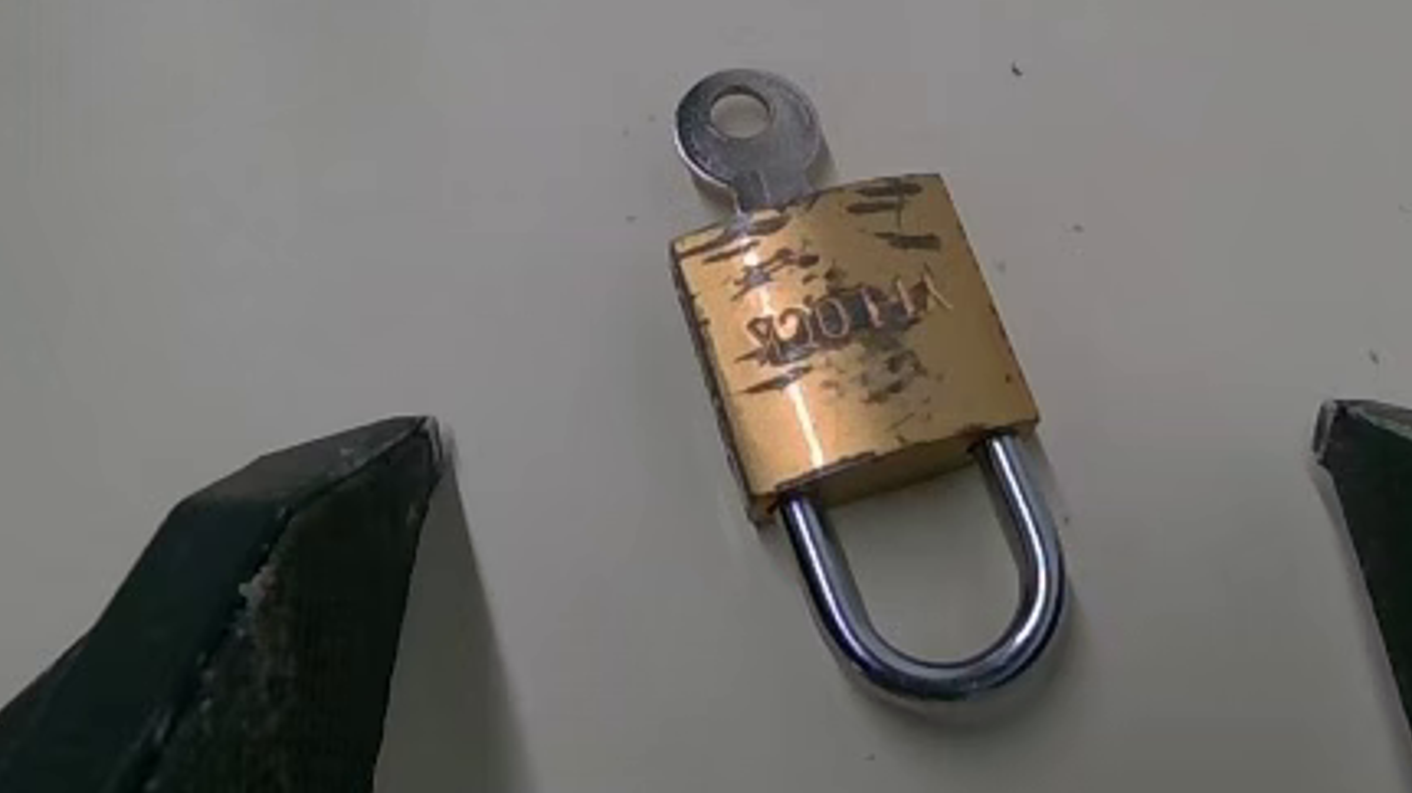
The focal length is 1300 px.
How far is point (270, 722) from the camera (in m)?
0.070
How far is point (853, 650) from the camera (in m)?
0.095
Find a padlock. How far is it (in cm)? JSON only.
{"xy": [853, 348], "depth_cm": 9.9}
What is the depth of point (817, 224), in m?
0.104
